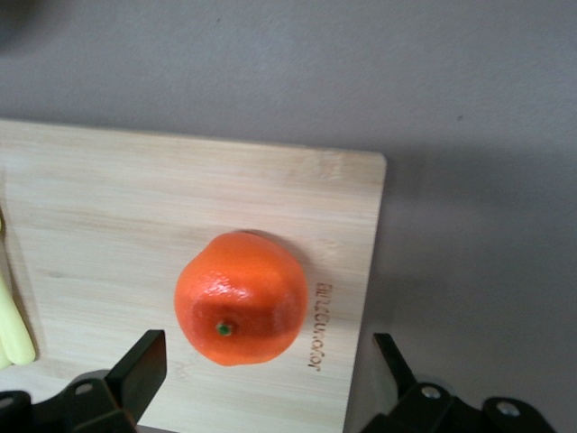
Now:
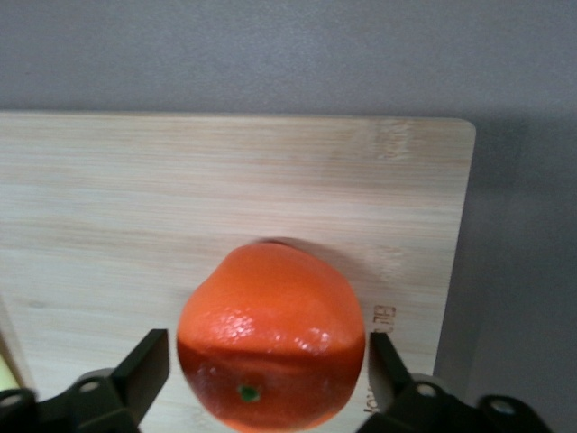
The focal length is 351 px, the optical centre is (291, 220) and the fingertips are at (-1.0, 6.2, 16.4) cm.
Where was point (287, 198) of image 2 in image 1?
[256, 201]
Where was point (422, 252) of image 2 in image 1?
[350, 244]
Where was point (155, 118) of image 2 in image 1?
[164, 138]
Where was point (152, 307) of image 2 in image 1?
[150, 279]
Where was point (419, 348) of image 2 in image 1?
[349, 316]
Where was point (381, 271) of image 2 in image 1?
[322, 257]
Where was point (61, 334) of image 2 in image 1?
[73, 299]
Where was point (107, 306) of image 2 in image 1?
[114, 277]
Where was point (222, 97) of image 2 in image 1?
[213, 125]
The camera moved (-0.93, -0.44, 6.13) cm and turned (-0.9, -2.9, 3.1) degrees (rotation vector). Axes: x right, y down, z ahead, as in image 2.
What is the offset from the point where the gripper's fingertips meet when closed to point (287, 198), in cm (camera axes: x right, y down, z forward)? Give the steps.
In image 1: (256, 201)
Lens distortion: small
With the camera's turn undone = (256, 201) rotated by (0.9, 2.9, -3.1) degrees = (273, 197)
Shift in x = 273 - 287 = -14 px
Pixels from centre = 273 - 291 = -18 px
Depth = (focal length · move right - pixels from centre · move ahead) / shift = (351 · (-0.93) - (-18) · 6.13) / (-14) = (-326.43 - (-110.34)) / (-14) = -216.09 / (-14) = 15.4 cm
Right of the camera = (x - centre x) · depth / focal length = (287 - 291) · 15.4 / 351 = -0.2 cm
Down from the camera = (y - centre y) · depth / focal length = (198 - 220) · 15.4 / 351 = -1.0 cm
From the fingertips = (right, down, depth) - fingertips = (-0.2, -1.0, 15.4) - (-1.0, 6.2, 16.4) = (0.8, -7.2, -1.0) cm
Between the fingers? no
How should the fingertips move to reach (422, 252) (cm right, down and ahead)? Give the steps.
In image 1: (350, 244)
Lens distortion: small
With the camera's turn undone = (350, 244) rotated by (0.9, 2.9, -3.1) degrees = (369, 235)
Shift in x = 369 - 422 = -53 px
Pixels from centre = 369 - 291 = 78 px
Depth = (focal length · move right - pixels from centre · move ahead) / shift = (351 · (-0.93) - 78 · 6.13) / (-53) = (-326.43 - 478.14) / (-53) = -804.57 / (-53) = 15.2 cm
Right of the camera = (x - centre x) · depth / focal length = (422 - 291) · 15.2 / 351 = 5.7 cm
Down from the camera = (y - centre y) · depth / focal length = (252 - 220) · 15.2 / 351 = 1.4 cm
From the fingertips = (right, down, depth) - fingertips = (5.7, 1.4, 15.2) - (-1.0, 6.2, 16.4) = (6.7, -4.8, -1.2) cm
Between the fingers? no
